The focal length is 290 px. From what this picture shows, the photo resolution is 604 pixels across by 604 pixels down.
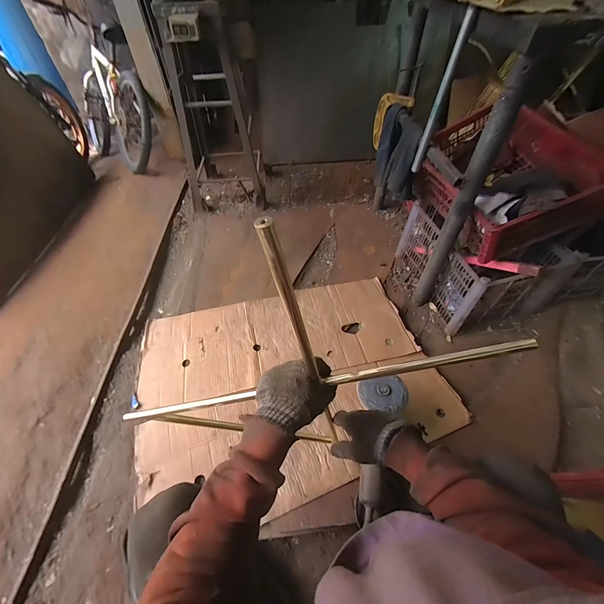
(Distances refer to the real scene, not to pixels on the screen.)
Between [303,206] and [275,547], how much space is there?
4.011 ft

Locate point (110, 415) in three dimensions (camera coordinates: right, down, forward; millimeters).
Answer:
(-530, 313, 809)

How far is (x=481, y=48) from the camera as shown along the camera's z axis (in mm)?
1336

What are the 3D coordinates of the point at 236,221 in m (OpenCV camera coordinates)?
(-0.289, -0.356, 1.300)

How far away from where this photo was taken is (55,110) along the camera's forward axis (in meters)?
1.671

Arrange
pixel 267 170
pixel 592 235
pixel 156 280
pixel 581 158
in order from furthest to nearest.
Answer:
1. pixel 267 170
2. pixel 156 280
3. pixel 592 235
4. pixel 581 158

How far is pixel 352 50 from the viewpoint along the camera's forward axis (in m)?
1.385

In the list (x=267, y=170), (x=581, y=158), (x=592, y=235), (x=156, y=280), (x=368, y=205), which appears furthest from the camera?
(x=267, y=170)

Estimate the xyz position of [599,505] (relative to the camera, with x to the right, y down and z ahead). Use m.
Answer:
(0.592, 0.404, 0.582)

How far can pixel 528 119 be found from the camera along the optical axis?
2.623 feet

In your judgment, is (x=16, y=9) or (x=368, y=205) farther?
(x=16, y=9)

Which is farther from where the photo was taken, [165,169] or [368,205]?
[165,169]

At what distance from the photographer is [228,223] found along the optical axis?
129.5cm

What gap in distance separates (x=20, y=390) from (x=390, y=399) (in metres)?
1.065

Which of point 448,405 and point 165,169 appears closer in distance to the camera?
point 448,405

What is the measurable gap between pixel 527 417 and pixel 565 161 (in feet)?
2.124

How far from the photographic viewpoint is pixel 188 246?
4.044ft

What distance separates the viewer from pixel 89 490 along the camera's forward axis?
705 mm

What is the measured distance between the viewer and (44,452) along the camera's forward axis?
766mm

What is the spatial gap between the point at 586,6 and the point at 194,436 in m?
1.126

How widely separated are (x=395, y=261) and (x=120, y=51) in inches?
62.70

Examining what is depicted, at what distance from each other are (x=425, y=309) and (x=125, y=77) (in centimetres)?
170.0

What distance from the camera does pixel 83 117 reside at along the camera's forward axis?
6.484 feet
